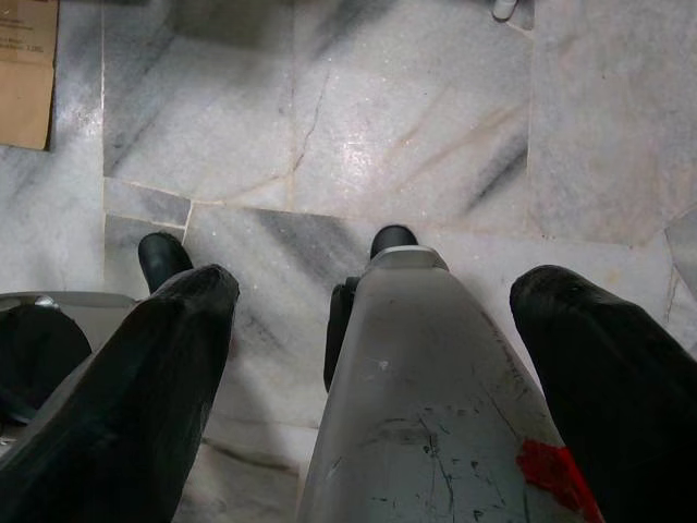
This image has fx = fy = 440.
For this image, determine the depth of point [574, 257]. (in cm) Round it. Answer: Around 59 centimeters
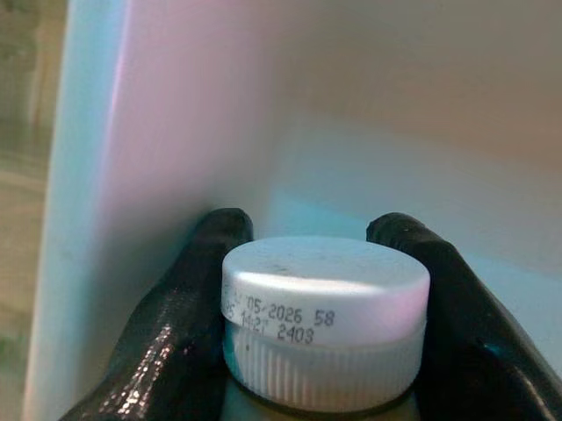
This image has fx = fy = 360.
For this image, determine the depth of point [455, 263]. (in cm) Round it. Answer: Around 7 centimeters
